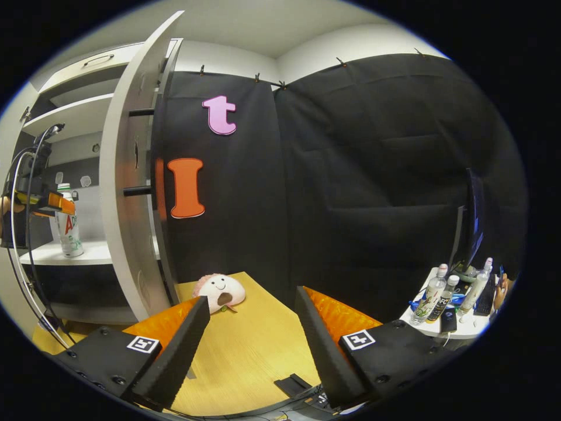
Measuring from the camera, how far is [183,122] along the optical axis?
79.8 cm

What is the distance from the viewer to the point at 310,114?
3.367 feet

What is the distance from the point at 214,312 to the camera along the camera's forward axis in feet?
2.074

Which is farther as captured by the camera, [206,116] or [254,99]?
[254,99]

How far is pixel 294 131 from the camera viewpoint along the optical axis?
44.26 inches

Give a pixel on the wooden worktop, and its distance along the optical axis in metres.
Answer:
(247, 356), 0.403 metres

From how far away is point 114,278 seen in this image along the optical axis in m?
0.497

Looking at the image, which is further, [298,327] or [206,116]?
[206,116]

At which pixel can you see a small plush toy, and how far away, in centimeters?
(219, 291), 63.1 centimeters

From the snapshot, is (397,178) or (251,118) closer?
(397,178)

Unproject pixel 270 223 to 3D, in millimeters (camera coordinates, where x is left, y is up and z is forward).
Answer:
(59, -88, 1151)

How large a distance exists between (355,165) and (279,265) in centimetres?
85.0

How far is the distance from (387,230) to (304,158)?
2.194ft

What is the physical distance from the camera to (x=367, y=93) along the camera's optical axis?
73.3cm

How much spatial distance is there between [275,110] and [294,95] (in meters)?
0.196

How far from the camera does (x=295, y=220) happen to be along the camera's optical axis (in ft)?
3.862

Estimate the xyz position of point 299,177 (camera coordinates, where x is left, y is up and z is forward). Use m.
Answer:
(-0.121, 0.229, 1.132)

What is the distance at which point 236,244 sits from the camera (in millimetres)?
1020

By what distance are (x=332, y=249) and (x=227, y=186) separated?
2.344ft
